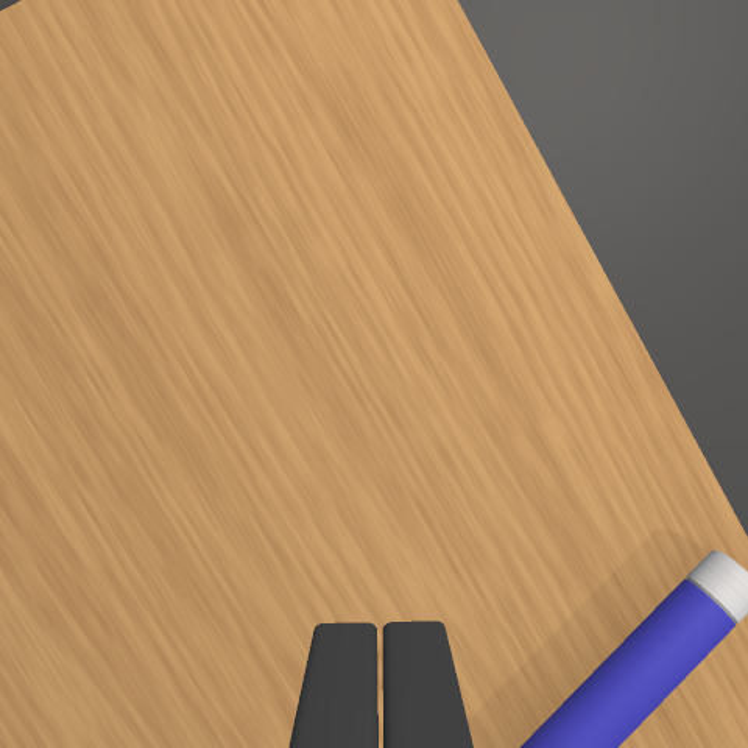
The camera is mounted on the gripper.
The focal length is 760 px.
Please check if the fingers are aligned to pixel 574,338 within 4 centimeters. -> nope
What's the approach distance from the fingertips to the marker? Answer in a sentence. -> Only counting the approach direction, the marker is forward of the fingertip plane by 7.5 centimeters.
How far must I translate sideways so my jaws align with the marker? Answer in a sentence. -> The lateral move that lines the hand up with the marker is 7.9 centimeters right.
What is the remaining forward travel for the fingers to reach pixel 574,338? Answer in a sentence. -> In the gripper's forward direction, the gap from the tips to pixel 574,338 measures 12.2 centimeters.
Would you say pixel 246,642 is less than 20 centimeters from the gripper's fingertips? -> yep
